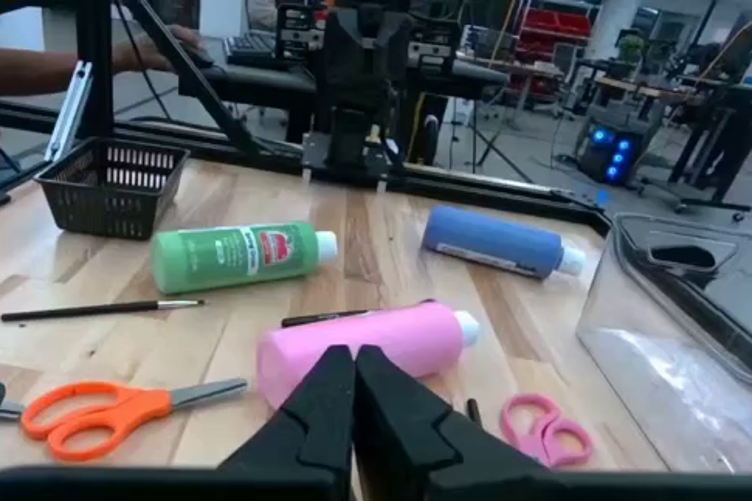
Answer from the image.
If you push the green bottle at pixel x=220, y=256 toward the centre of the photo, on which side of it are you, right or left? left
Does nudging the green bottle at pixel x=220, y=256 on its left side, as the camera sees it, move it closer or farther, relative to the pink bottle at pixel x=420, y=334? closer
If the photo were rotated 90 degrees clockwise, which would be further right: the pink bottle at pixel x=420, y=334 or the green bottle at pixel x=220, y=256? the green bottle
